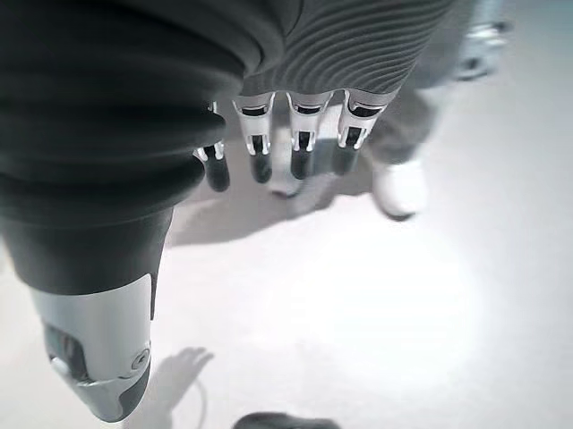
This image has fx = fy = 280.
Could you tell me how far apart the spot at (424, 99) and the spot at (567, 171) really are in m?
0.463
From this vantage point, how far off is the spot at (480, 349) in m?
0.509
The spot at (314, 180): less than 0.45 metres from camera?
no
Please report the distance between the lens and the spot at (529, 189). [m]
0.603
Distance of the spot at (567, 171) from the lens in m?
0.603
closer one? the spot at (372, 351) / the spot at (424, 99)
spot at (424, 99)
Need depth of the spot at (526, 393) from the camera. [m]
0.477
